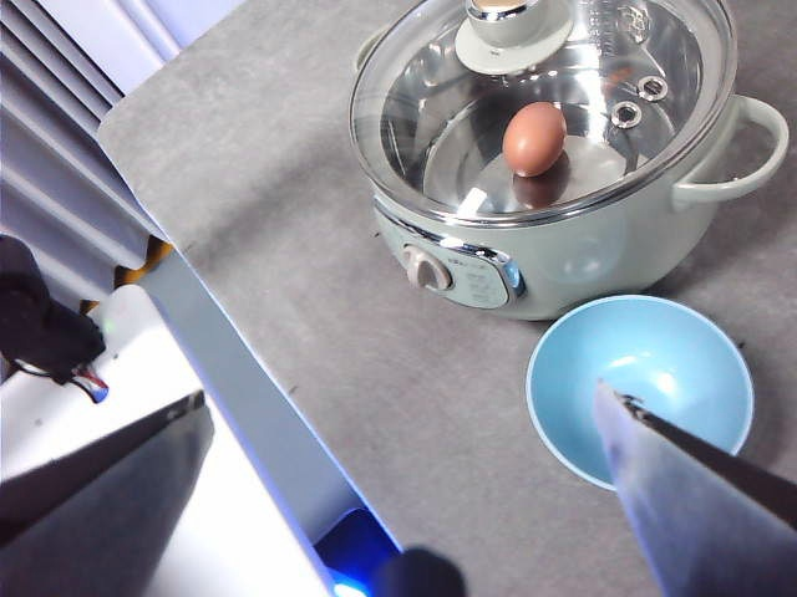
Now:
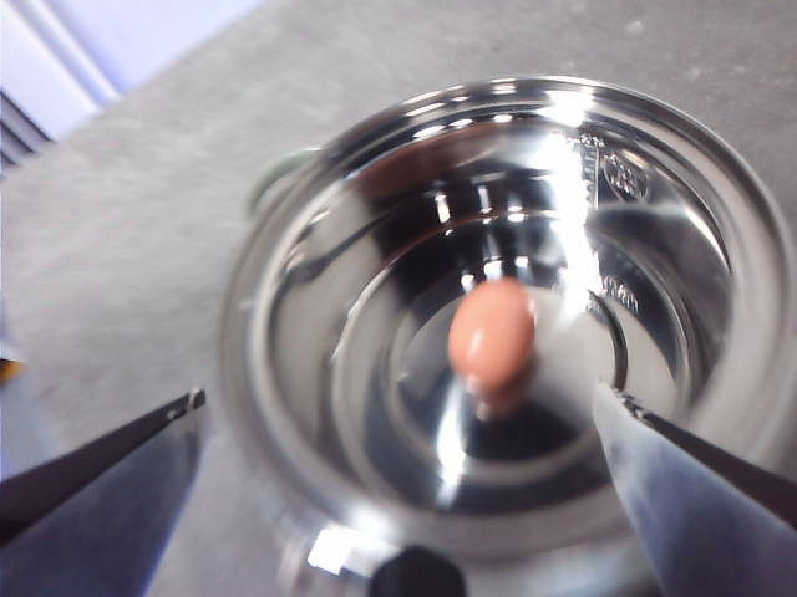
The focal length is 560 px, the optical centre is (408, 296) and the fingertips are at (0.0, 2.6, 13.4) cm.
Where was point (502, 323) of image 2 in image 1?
[541, 127]
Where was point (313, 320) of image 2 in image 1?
[416, 130]
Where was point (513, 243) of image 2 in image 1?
[551, 93]
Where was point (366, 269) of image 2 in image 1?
[453, 107]
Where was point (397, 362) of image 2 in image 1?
[467, 175]
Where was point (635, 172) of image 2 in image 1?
[642, 16]
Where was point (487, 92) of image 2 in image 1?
out of view
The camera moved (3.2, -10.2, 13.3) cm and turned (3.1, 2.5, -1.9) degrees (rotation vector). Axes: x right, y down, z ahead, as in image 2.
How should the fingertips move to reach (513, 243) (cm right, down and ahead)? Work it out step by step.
In image 1: (551, 93)
Lens distortion: small
Corrected for the turn = (551, 93) rotated by (-3.1, -2.5, 1.9) degrees = (529, 133)
Parallax in y = 133 − 243 = -110 px
Pixels from centre = 133 − 296 = -163 px
Depth = (focal length × move down − pixels from centre × move ahead) ÷ parallax = (560 × (-10.2) − (-163) × 13.3) ÷ (-110) = (-5712 − (-2167.9)) ÷ (-110) = -3544.1 ÷ (-110) = 32.2 cm
Right of the camera = (x − centre x) × depth ÷ focal length = (513 − 408) × 32.2 ÷ 560 = 6.0 cm
Down from the camera = (y − centre y) × depth ÷ focal length = (243 − 296) × 32.2 ÷ 560 = -3.0 cm
From the fingertips = (right, down, depth) − fingertips = (6.0, -3.0, 32.2) − (0.0, 2.6, 13.4) = (6.0, -5.6, 18.8) cm
Is that point where the fingertips would close? no
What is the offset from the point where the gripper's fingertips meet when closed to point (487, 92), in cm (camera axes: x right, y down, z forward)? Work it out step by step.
In image 1: out of view, so can't triangulate
Estimated depth ≈ 28.5 cm
Right of the camera = (x − centre x) × depth ÷ focal length = (487 − 408) × 28.5 ÷ 560 = 4.0 cm
Down from the camera = (y − centre y) × depth ÷ focal length = (92 − 296) × 28.5 ÷ 560 = -10.4 cm
From the fingertips = (right, down, depth) − fingertips = (4.0, -10.4, 28.5) − (0.0, 2.6, 13.4) = (4.0, -13.0, 15.1) cm
Is that point where the fingertips would close? no
